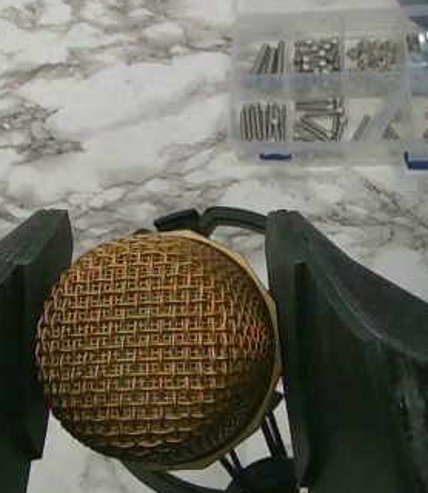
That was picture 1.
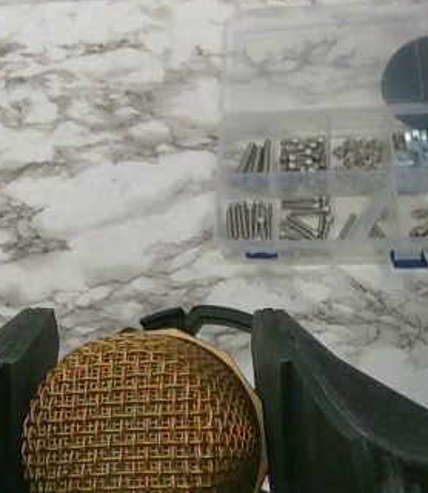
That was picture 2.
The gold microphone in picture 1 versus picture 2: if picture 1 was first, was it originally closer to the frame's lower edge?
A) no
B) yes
A) no
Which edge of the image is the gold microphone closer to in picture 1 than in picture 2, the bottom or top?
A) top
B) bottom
A) top
